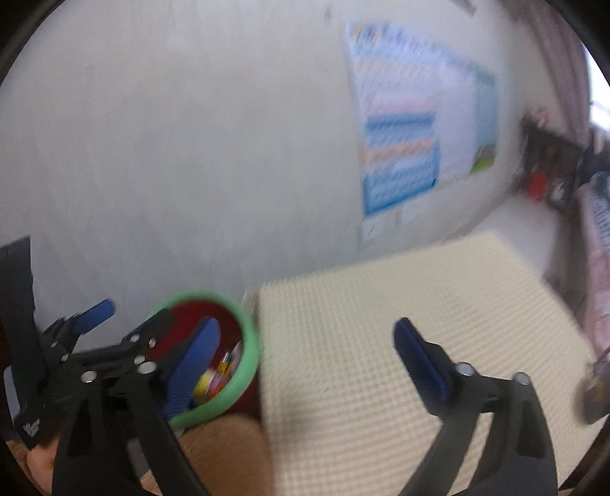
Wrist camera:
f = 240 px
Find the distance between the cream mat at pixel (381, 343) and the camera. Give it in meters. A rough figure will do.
Approximately 0.30m.

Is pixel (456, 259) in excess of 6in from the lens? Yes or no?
Yes.

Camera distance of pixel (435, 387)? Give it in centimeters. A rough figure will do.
Approximately 7cm.

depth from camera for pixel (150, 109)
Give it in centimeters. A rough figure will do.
Approximately 29cm.

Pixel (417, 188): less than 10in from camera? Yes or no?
No.

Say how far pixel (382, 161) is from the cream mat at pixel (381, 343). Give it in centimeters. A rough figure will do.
Approximately 52cm.

